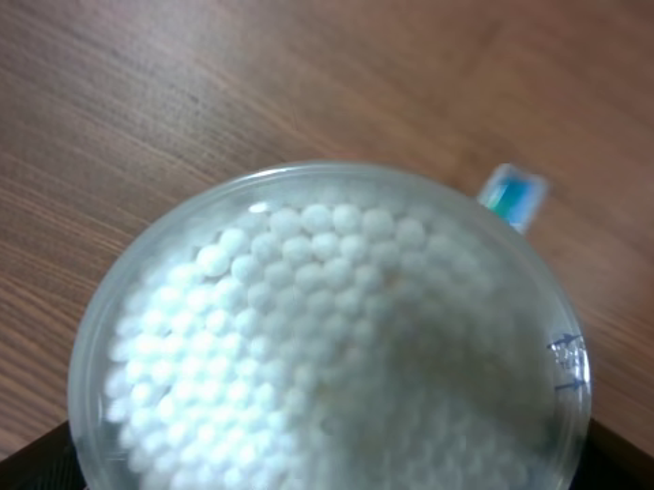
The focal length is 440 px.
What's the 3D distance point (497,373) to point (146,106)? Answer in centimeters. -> 18.6 cm
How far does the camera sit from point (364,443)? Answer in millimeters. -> 93 mm
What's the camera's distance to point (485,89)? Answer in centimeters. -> 20.9 cm
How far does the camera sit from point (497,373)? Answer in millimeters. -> 91 mm
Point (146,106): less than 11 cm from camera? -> no
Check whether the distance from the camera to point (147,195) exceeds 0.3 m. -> no
